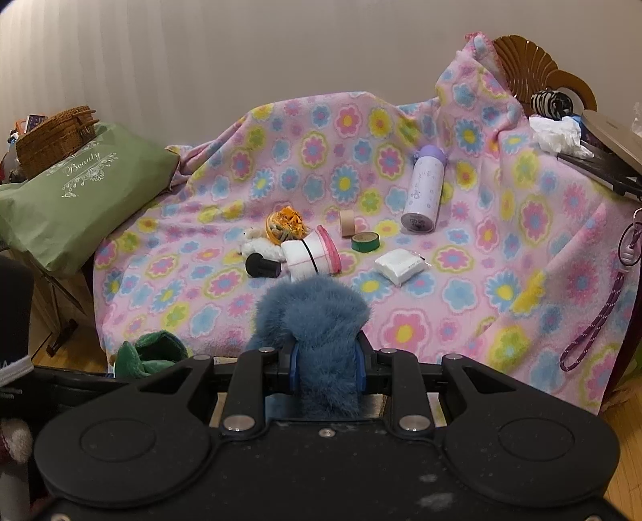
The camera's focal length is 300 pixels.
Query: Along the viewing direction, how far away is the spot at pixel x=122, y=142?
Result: Maybe 606 millimeters.
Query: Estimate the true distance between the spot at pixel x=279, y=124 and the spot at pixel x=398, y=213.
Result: ~325 millimeters
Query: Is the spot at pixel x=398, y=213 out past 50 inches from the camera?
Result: No
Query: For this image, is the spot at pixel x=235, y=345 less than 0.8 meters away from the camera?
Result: Yes
